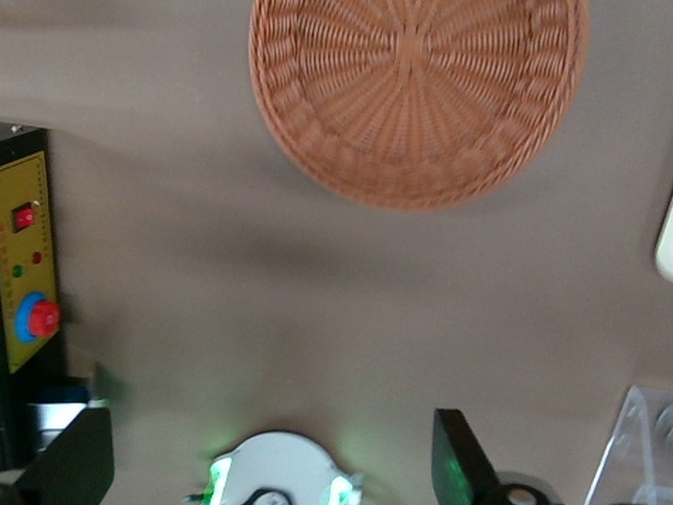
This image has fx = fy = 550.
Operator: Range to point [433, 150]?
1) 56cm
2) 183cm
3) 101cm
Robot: 1
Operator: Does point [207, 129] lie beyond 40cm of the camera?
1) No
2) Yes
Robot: 2
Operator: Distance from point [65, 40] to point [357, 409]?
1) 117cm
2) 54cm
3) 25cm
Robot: 2
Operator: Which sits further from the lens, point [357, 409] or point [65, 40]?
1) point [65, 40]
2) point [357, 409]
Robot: 2
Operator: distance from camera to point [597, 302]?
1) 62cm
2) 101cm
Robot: 1
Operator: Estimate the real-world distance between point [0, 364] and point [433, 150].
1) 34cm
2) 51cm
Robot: 2
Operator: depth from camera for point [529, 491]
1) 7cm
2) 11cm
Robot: 2
